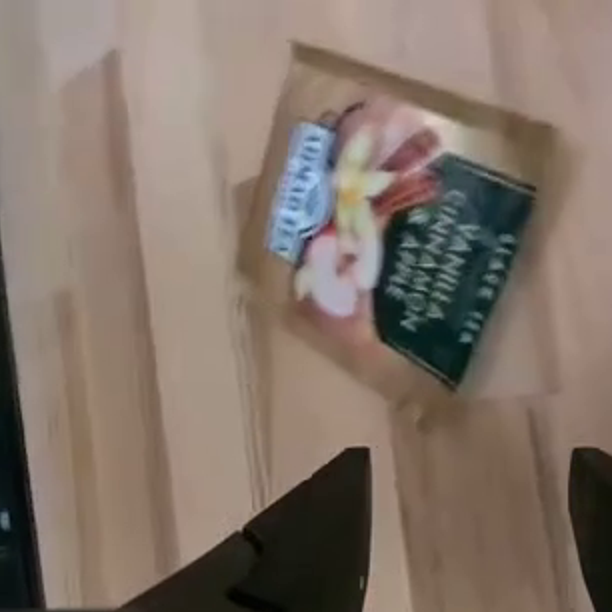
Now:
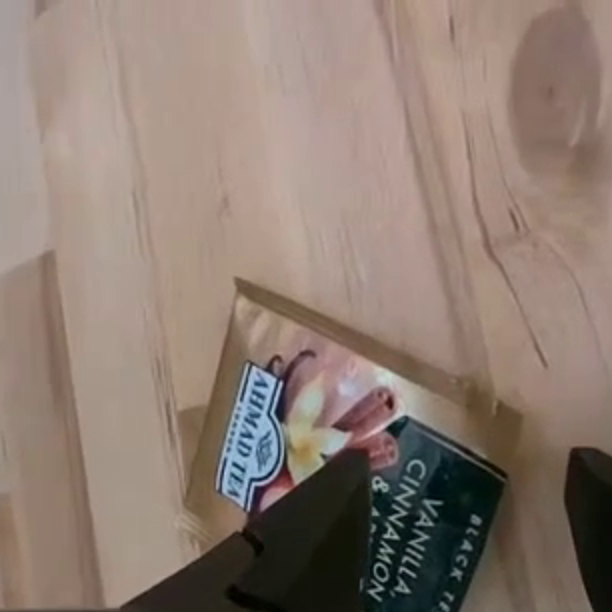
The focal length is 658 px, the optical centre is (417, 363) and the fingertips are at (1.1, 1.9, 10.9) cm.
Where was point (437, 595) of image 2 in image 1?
[465, 314]
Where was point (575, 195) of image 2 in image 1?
out of view
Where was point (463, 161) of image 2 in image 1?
out of view
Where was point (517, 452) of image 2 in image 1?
[547, 166]
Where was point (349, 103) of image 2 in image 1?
out of view
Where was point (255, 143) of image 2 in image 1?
out of view
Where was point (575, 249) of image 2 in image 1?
out of view
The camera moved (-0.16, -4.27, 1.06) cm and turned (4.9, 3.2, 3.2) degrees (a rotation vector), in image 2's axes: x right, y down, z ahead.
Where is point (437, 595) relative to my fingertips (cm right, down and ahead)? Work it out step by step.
Match in image 1: (465, 314)
Lens distortion: small
Without the rotation = (465, 314) rotated by (-4.9, -3.2, -3.2) degrees = (427, 369)
Disparity in y = 369 - 595 = -226 px
Pixels from centre = 369 - 363 = 6 px
Depth = (focal length * move down - pixels from centre * move ahead) / disparity = (658 * (-4.27) - 6 * 1.06) / (-226) = (-2809.66 - 6.36) / (-226) = -2816.02 / (-226) = 12.5 cm
Right of the camera = (x - centre x) * depth / focal length = (437 - 417) * 12.5 / 658 = 0.4 cm
Down from the camera = (y - centre y) * depth / focal length = (595 - 363) * 12.5 / 658 = 4.4 cm
From the fingertips = (right, down, depth) - fingertips = (0.4, 4.4, 12.5) - (1.1, 1.9, 10.9) = (-0.7, 2.5, 1.6) cm
Would closing now pinch that exact spot? no
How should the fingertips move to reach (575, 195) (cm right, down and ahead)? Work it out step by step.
Match in image 1: out of view, so can't triangulate
Estimated depth ≈ 11.3 cm
Right of the camera = (x - centre x) * depth / focal length = (575 - 417) * 11.3 / 658 = 2.7 cm
Down from the camera = (y - centre y) * depth / focal length = (195 - 363) * 11.3 / 658 = -2.9 cm
From the fingertips = (right, down, depth) - fingertips = (2.7, -2.9, 11.3) - (1.1, 1.9, 10.9) = (1.6, -4.8, 0.4) cm
Would closing now pinch that exact spot? no
